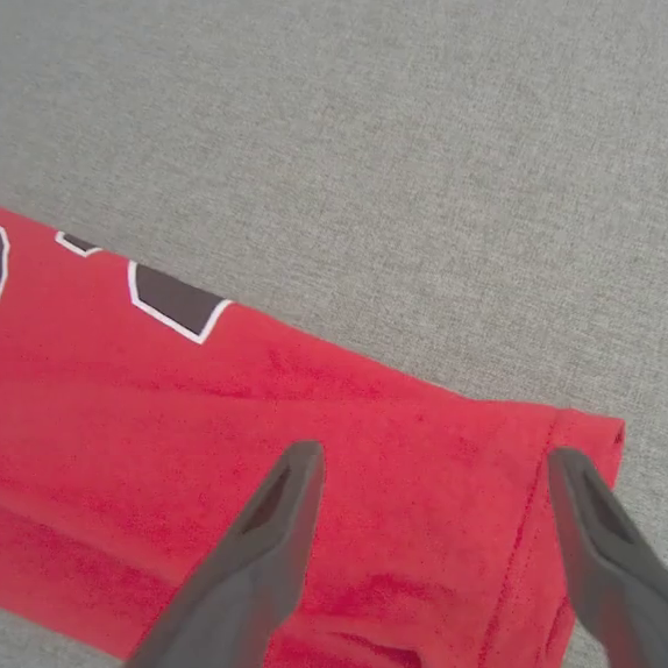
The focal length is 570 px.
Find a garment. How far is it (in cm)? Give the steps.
Position in the image: (42, 406)
Opposite edges: (22, 615), (154, 269)
Span in pixels = √((154 - 22)² + (615 - 269)²) = 370 px
Real span ≈ 12.9 cm
Distance = focal length × real span / span in pixels = 570 × 12.9 / 370 = 19.9 cm
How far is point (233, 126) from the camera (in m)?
0.24
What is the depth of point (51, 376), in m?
0.20
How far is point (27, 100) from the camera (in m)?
0.25
